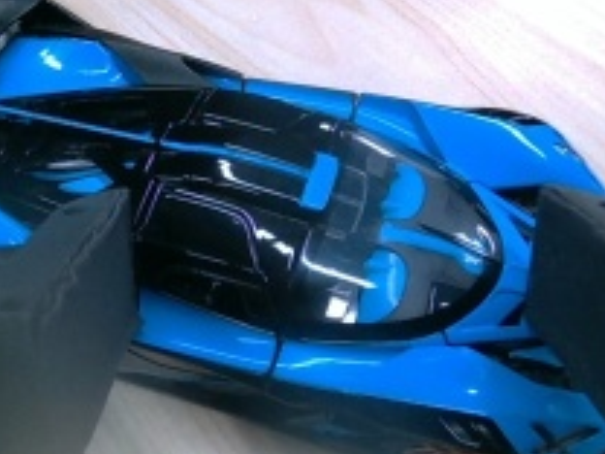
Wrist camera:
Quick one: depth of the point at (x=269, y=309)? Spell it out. four inches
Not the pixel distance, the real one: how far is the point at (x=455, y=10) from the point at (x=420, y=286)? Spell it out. four inches
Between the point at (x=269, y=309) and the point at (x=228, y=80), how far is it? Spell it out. two inches
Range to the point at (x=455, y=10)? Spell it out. seven inches
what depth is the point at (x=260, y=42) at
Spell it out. seven inches
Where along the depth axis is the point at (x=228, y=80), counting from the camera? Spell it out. five inches
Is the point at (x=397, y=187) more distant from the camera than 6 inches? no
